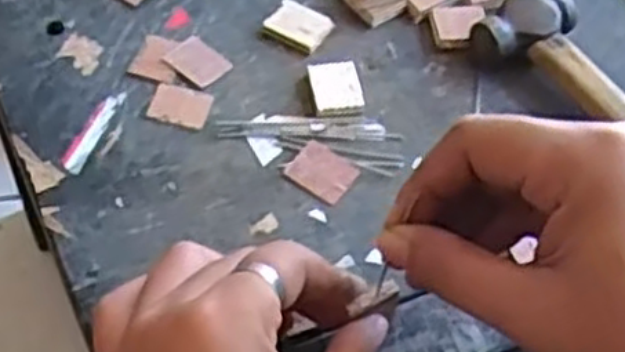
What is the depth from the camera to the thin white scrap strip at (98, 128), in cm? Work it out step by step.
Opposite edges: (123, 91), (69, 173)
Physical size across the view: about 3.9 cm
Apparent size = sqrt((123 - 69)^2 + (173 - 91)^2) = 98 px
Focal length: about 950 px
Distance from the camera = focal length * physical size / apparent size = 950 * 3.9 / 98 = 37.8 cm
